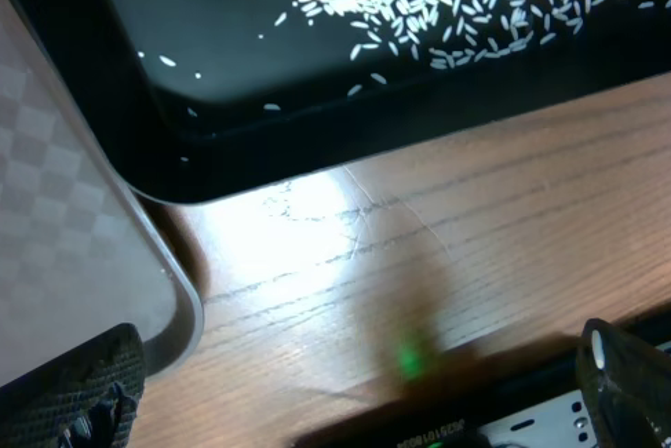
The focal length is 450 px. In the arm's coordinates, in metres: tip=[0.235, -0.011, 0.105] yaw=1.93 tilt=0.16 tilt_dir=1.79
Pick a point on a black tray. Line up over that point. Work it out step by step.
Black tray: pixel (194, 142)
Going straight down, the gripper lands at: (310, 160)
Offset right in the picture ≈ -0.049 m
Offset up in the picture ≈ 0.012 m
Picture right, in the arm's axes = (cos(yaw), sin(yaw)) = (cos(1.93), sin(1.93)) = (-0.352, 0.936)
Picture up, in the arm's axes = (-sin(yaw), cos(yaw)) = (-0.936, -0.352)
Move = offset right × picture right + offset up × picture up = -0.049 × (-0.352, 0.936) + 0.012 × (-0.936, -0.352) = (0.006, -0.050) m
New position = tip + move = (0.235, -0.011) + (0.006, -0.050) = (0.241, -0.061) m
Length of the move = √(0.006² + (-0.050)²) = 0.050 m
Already lined up (within 0.02 m)? 0.050 ≥ 0.02, so no
